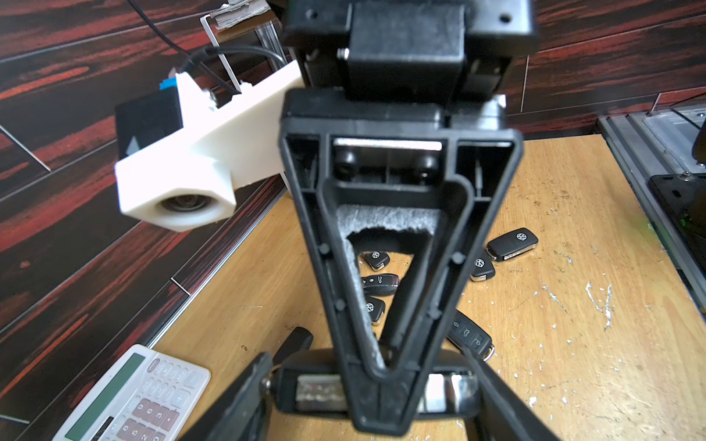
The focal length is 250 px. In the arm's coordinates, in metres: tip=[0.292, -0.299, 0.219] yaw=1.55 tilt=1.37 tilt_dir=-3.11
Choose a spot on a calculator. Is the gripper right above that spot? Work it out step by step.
Calculator: at (138, 405)
Where the gripper would land: (362, 363)
Gap right in the image ≈ -0.359 m
Gap up in the image ≈ 0.073 m (measured parallel to the ground, though from here the point appears below the landing spot)
Image right, in the arm's axes = (cos(yaw), sin(yaw)) = (cos(1.55), sin(1.55)) = (0.021, 1.000)
Image up, in the arm's axes = (-sin(yaw), cos(yaw)) = (-1.000, 0.021)
Move = gap right × image right + gap up × image up = -0.359 × (0.021, 1.000) + 0.073 × (-1.000, 0.021) = (-0.081, -0.357) m
Target = tip + move = (0.292, -0.299) + (-0.081, -0.357) = (0.211, -0.656) m
Distance to move = √((-0.081)² + (-0.357)²) = 0.366 m
Lined up (within 0.02 m)? 0.366 ≥ 0.02, so no
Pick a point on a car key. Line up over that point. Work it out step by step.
Car key: at (516, 242)
Where the gripper would land: (362, 363)
Gap right in the image ≈ 0.171 m
Gap up in the image ≈ 0.213 m
Image right, in the arm's axes = (cos(yaw), sin(yaw)) = (cos(1.55), sin(1.55)) = (0.021, 1.000)
Image up, in the arm's axes = (-sin(yaw), cos(yaw)) = (-1.000, 0.021)
Move = gap right × image right + gap up × image up = 0.171 × (0.021, 1.000) + 0.213 × (-1.000, 0.021) = (-0.209, 0.175) m
Target = tip + move = (0.292, -0.299) + (-0.209, 0.175) = (0.083, -0.124) m
Distance to move = √((-0.209)² + 0.175²) = 0.273 m
Lined up to begin with (within 0.02 m)? 0.273 ≥ 0.02, so no
